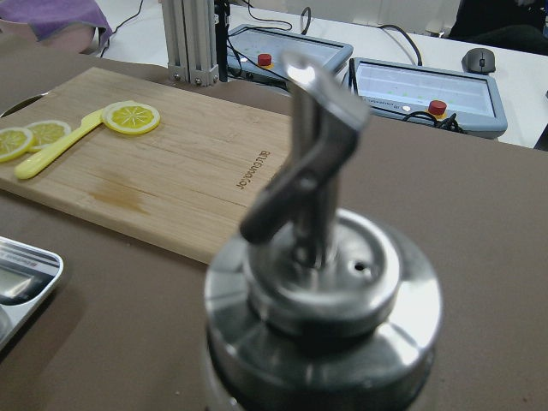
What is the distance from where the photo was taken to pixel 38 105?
0.483m

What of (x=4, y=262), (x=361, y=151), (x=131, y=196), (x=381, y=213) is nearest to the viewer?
(x=4, y=262)

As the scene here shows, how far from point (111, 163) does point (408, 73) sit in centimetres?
65.5

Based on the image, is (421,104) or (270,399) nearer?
(270,399)

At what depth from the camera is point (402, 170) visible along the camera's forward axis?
45.0cm

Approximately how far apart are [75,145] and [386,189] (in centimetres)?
33.7

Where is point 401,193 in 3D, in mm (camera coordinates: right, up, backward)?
(134, 11, -420)

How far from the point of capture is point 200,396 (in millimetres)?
258

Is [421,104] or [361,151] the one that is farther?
[421,104]

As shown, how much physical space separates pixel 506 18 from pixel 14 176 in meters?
1.661

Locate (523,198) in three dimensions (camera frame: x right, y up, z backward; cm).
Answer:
(26.8, 0.7, -42.6)

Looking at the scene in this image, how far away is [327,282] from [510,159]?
446 millimetres

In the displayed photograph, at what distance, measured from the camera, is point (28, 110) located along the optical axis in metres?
0.474

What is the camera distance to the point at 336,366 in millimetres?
125

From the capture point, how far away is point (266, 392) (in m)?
0.127

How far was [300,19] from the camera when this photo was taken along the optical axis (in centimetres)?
114.7

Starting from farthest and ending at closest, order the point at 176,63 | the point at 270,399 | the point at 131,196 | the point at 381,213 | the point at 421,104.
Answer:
the point at 421,104 → the point at 176,63 → the point at 381,213 → the point at 131,196 → the point at 270,399

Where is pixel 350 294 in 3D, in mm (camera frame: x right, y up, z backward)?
(24, -29, -127)

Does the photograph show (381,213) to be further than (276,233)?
Yes

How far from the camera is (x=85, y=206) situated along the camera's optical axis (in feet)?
1.179

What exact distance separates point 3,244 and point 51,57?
0.418 metres

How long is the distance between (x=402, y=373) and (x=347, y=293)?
0.030 meters

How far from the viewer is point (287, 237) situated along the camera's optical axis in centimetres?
14.1
